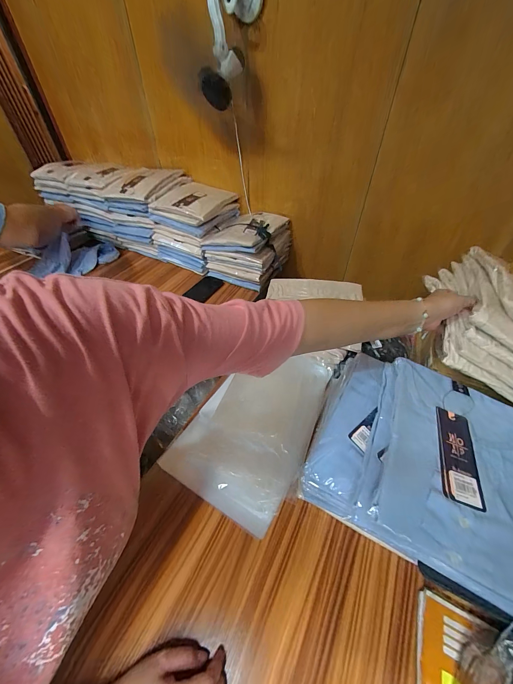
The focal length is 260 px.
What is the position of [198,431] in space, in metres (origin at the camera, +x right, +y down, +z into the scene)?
(-0.120, 0.185, 0.539)

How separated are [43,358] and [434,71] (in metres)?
0.979

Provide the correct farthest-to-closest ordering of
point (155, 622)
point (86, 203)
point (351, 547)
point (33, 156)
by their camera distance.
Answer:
1. point (33, 156)
2. point (86, 203)
3. point (351, 547)
4. point (155, 622)

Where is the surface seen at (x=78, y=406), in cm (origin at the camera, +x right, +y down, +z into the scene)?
(-12.7, 4.6, 18.6)

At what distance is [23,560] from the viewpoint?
187mm

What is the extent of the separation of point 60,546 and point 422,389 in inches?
17.70

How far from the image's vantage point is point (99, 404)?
198 millimetres

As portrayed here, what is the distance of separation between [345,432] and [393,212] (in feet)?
2.776

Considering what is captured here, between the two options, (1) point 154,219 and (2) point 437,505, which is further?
(1) point 154,219

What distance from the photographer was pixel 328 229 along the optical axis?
1051 millimetres

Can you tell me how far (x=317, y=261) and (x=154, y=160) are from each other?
0.876m

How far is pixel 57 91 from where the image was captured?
1.058 meters

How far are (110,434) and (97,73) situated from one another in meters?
1.398

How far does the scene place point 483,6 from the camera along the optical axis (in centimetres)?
52.0

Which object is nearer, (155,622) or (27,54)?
(155,622)

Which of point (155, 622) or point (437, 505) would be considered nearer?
point (437, 505)

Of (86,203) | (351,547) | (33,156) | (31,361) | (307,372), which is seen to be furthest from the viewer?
(33,156)

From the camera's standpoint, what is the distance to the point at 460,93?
0.631 meters

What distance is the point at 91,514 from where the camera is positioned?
210mm

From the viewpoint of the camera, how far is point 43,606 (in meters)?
0.196

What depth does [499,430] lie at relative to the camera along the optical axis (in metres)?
0.374

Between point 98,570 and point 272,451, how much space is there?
294 millimetres

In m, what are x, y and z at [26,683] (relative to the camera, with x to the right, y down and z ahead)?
(-0.167, 0.247, 0.189)
